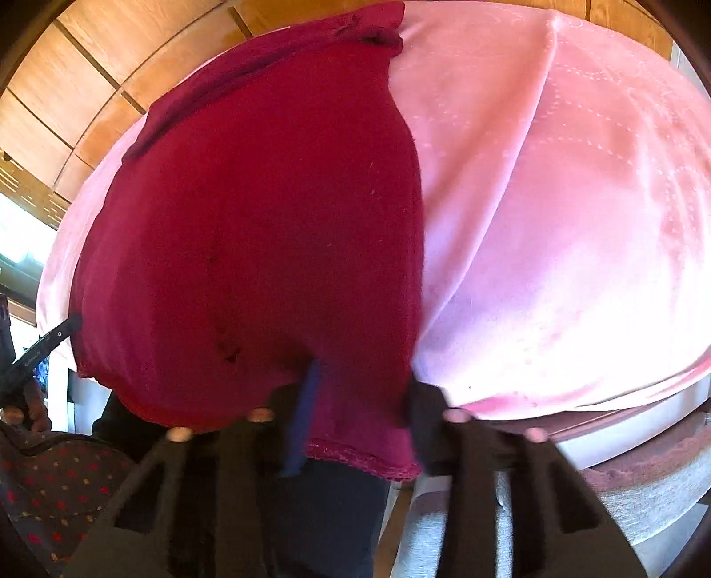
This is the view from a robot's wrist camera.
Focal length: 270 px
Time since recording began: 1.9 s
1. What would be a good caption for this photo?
A robot gripper reaches toward a dark red garment spread out on a pink cover.
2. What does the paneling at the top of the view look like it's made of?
It looks like it's made of wood.
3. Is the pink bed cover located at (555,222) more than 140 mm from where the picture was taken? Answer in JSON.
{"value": false}
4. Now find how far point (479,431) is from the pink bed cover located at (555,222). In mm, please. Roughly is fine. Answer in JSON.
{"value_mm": 86}
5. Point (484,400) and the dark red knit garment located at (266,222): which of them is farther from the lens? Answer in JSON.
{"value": "dark red knit garment located at (266,222)"}
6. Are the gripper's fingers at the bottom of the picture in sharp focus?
No, the gripper's fingers look blurry.
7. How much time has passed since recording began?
1.9 s have passed since recording began.
